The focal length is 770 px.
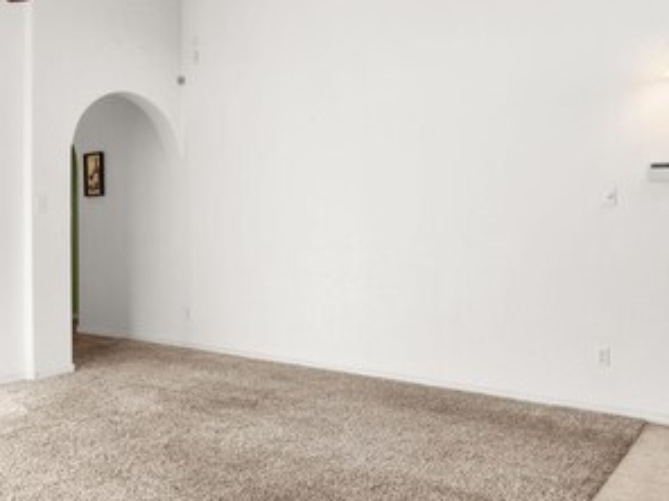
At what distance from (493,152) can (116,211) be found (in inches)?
152

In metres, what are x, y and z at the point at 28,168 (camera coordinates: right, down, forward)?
(-2.17, -0.59, 5.49)

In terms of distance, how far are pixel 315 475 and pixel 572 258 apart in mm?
2027

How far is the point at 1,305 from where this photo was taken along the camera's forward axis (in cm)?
547

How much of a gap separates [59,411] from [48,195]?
5.54ft

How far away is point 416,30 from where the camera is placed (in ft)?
16.8

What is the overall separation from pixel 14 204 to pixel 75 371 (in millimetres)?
1308

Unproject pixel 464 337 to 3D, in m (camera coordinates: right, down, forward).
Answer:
(0.84, 0.56, 5.01)

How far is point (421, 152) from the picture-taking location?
5.14m

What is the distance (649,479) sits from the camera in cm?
345

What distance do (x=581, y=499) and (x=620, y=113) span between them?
2.19 meters

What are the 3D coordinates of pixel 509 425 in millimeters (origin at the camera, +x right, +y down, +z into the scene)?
(953, 948, 4224)

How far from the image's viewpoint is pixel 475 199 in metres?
4.89

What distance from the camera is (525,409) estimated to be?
454 centimetres

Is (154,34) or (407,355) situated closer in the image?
(407,355)

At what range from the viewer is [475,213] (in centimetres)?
490

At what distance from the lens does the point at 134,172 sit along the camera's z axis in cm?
699

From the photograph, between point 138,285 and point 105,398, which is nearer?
point 105,398

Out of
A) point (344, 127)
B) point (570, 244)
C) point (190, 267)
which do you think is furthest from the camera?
point (190, 267)

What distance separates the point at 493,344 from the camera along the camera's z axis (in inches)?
192

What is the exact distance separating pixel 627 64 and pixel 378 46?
1746 millimetres

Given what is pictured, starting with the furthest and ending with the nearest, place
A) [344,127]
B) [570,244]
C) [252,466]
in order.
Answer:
[344,127]
[570,244]
[252,466]

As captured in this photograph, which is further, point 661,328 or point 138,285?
point 138,285
